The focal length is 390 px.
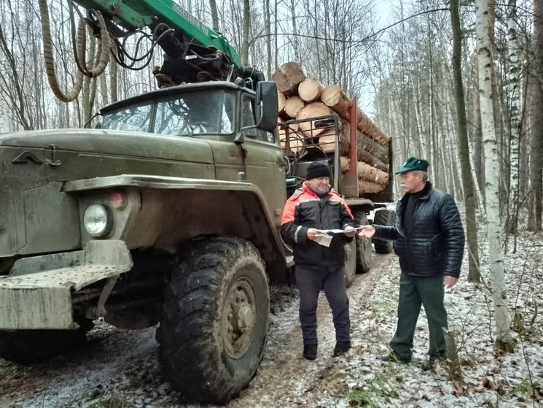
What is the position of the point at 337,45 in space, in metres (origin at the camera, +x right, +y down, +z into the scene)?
(2.83, -6.82, 16.81)

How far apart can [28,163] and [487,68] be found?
361cm

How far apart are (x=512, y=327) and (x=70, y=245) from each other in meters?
3.92

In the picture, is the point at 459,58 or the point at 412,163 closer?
the point at 412,163

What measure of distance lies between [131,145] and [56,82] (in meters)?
1.34

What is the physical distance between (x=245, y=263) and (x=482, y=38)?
2.82m

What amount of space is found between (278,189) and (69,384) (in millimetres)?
2836

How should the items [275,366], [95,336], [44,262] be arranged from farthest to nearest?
[95,336], [275,366], [44,262]

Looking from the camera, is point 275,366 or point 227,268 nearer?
point 227,268

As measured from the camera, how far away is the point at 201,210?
302 cm

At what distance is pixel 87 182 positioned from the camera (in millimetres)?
2364

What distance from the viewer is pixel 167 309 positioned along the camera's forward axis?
104 inches

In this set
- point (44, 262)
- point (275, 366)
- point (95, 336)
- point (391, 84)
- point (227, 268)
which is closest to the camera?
point (44, 262)

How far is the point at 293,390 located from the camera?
9.69 feet

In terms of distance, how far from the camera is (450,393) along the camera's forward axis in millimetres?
2741

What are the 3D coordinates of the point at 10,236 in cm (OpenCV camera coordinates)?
(-156, 20, 234)

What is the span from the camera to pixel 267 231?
3.64 metres

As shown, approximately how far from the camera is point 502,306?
3244 mm

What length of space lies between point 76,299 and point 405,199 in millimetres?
2518

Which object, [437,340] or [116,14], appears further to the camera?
[116,14]

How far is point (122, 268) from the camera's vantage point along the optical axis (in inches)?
85.3

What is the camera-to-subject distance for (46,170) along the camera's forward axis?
243 cm

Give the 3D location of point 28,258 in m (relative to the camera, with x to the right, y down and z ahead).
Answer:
(-1.44, 0.32, 2.30)
